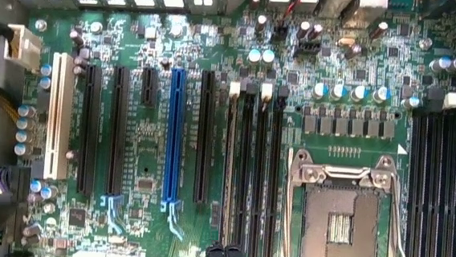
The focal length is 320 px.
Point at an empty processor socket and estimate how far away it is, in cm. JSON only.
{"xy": [340, 227], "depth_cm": 21.2}
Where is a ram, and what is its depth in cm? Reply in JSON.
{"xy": [229, 163], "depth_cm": 21.7}
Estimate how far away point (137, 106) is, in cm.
22.4
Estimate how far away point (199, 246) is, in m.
0.219
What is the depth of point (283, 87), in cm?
20.0
